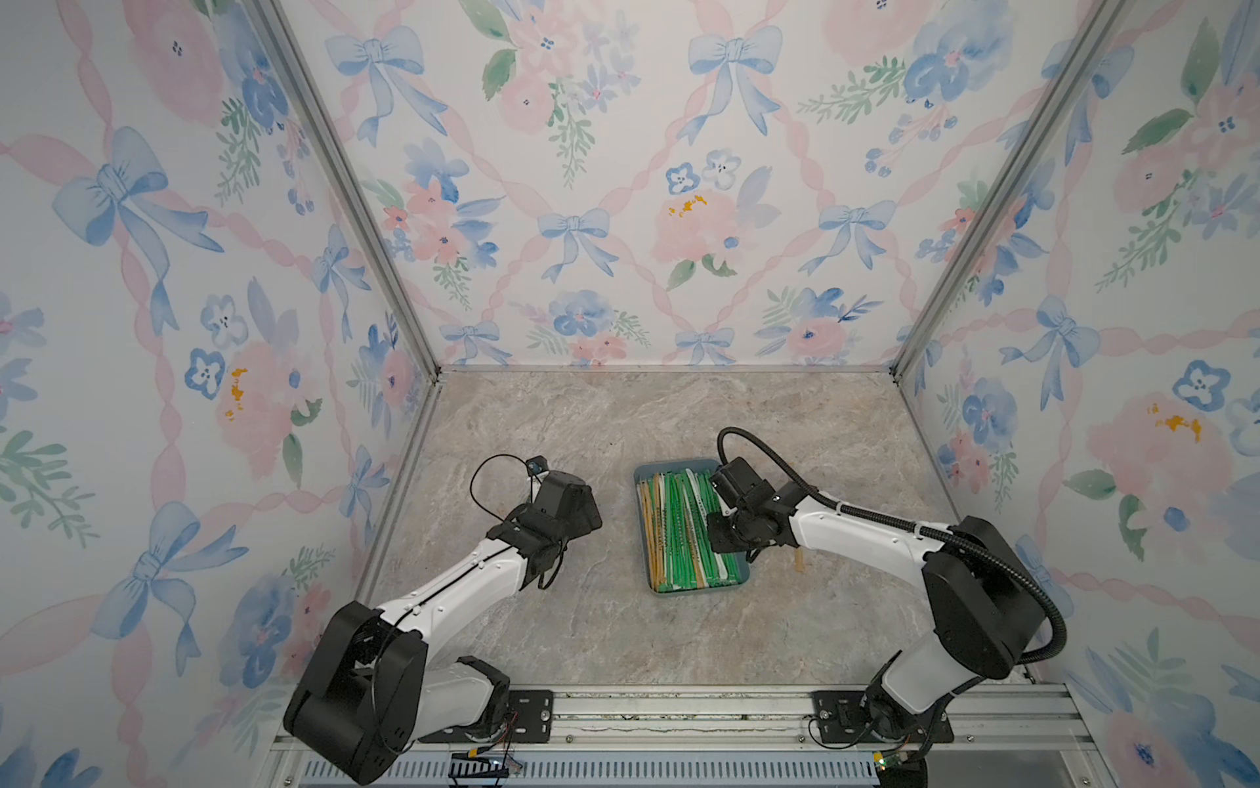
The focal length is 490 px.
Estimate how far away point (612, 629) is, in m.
0.847
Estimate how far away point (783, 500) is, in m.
0.659
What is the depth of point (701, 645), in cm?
83.2
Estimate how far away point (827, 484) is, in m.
1.027
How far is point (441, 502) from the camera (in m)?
1.000
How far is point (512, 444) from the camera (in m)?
1.093
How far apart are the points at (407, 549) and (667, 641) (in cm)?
51.9
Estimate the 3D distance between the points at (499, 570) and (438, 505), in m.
0.491
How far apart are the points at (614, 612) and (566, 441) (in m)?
0.394
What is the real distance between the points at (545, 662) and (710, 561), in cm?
33.3
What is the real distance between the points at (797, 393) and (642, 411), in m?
0.385
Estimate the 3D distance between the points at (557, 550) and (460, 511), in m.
0.404
